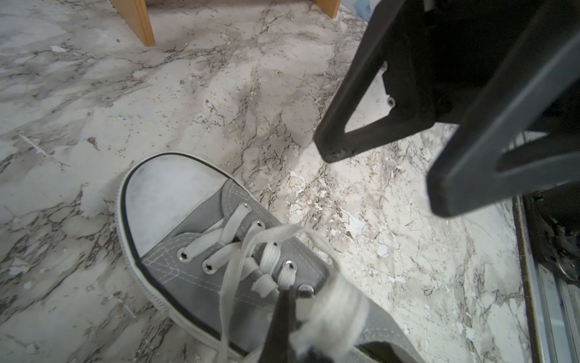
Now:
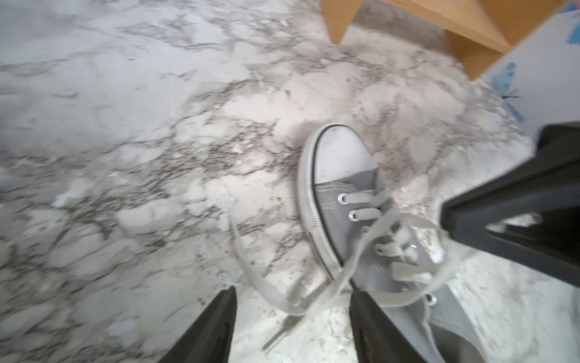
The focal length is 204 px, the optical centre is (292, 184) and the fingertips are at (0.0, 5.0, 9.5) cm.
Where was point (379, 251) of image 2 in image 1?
[258, 293]
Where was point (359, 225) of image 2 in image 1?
[220, 276]
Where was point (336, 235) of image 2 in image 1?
[198, 305]
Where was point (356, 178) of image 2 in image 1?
[193, 219]
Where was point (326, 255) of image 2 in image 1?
[199, 336]
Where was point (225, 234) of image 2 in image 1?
out of view
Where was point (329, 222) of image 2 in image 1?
[179, 296]
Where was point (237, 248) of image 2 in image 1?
out of view
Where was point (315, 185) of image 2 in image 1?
[141, 259]
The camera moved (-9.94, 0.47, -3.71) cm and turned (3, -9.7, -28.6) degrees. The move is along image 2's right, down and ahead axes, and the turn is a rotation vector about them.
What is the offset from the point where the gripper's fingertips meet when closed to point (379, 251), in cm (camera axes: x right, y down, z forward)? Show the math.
Match in image 1: (258, 293)
Lens distortion: small
Without the rotation = (258, 293) rotated by (-3, 9.7, 28.6) degrees = (241, 281)
Disparity in x = 241 − 379 = -138 px
Pixels from centre = 241 − 292 = -51 px
Depth = (focal length × move right − pixels from centre × move ahead) ÷ disparity = (204 × (-9.94) − (-51) × (-3.71)) ÷ (-138) = (-2027.76 − 189.21) ÷ (-138) = -2216.97 ÷ (-138) = 16.1 cm
Right of the camera ≈ 6.9 cm
Down from the camera ≈ 4.9 cm
From the fingertips = (right, down, depth) − fingertips = (6.9, 4.9, 16.1) − (0.0, 5.0, 9.5) = (6.9, -0.1, 6.6) cm
Between the fingers? no
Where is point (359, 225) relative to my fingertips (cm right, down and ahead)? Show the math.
Match in image 1: (220, 276)
Lens distortion: small
Without the rotation = (220, 276) rotated by (-3, 9.7, 28.6) degrees = (219, 247)
Disparity in x = 219 − 359 = -140 px
Pixels from centre = 219 − 292 = -73 px
Depth = (focal length × move right − pixels from centre × move ahead) ÷ disparity = (204 × (-9.94) − (-73) × (-3.71)) ÷ (-140) = (-2027.76 − 270.83) ÷ (-140) = -2298.59 ÷ (-140) = 16.4 cm
Right of the camera ≈ 5.4 cm
Down from the camera ≈ 3.1 cm
From the fingertips = (right, down, depth) − fingertips = (5.4, 3.1, 16.4) − (0.0, 5.0, 9.5) = (5.4, -1.9, 6.9) cm
Between the fingers? no
